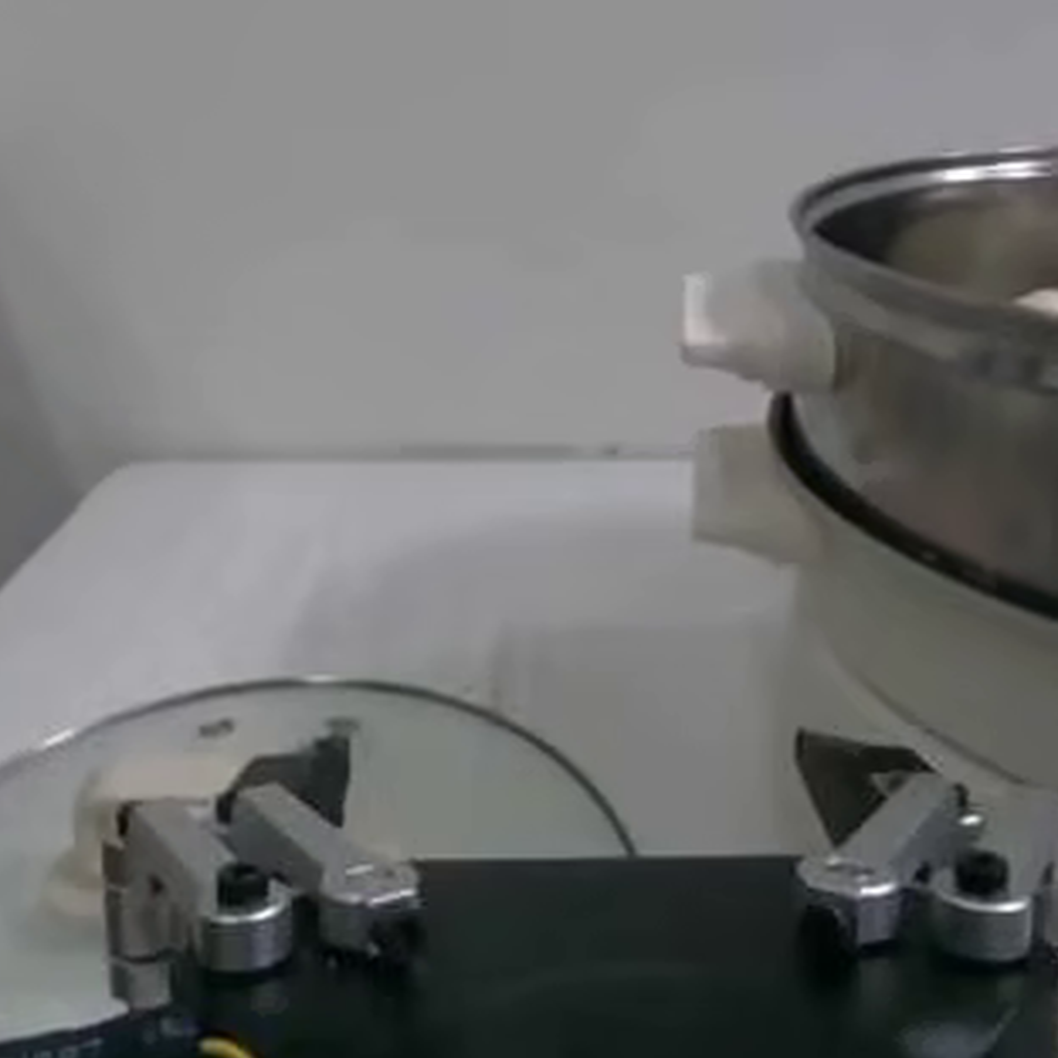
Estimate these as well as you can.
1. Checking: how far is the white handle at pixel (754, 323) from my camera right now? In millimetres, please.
335mm
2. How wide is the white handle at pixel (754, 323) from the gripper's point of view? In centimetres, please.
4.4cm
